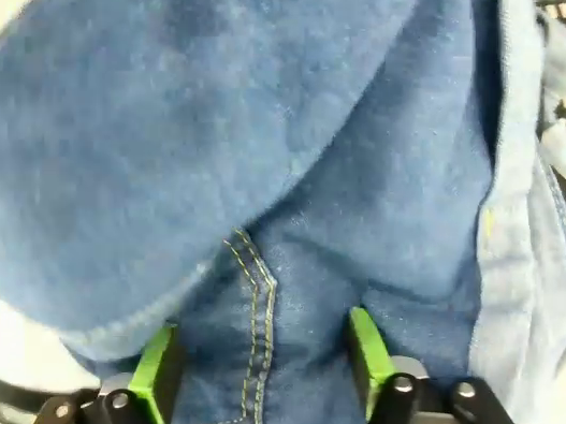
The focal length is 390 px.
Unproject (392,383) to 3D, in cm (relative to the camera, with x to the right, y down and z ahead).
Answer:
(2.8, 4.4, 9.2)

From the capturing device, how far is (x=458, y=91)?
0.312 feet

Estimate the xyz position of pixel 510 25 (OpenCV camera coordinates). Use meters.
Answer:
(0.066, -0.056, 0.092)

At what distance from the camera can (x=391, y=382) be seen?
9.2 centimetres

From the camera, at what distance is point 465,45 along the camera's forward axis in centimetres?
9.1

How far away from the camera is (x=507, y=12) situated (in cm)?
9.1

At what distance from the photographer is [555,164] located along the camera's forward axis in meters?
0.15

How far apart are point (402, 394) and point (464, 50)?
91mm

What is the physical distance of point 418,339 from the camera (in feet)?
0.38

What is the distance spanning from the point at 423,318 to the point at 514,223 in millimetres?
43

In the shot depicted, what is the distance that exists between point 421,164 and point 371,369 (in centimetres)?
5.8

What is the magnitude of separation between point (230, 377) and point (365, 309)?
0.170 feet

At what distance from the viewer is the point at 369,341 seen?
111mm

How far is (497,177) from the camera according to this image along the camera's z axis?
10.5 centimetres

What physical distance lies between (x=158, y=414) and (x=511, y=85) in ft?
0.45

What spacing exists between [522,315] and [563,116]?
0.395ft

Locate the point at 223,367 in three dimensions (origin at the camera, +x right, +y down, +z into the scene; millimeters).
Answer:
(-20, 53, 124)

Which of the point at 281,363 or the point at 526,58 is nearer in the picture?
the point at 526,58

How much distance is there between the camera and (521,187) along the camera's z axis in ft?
0.35
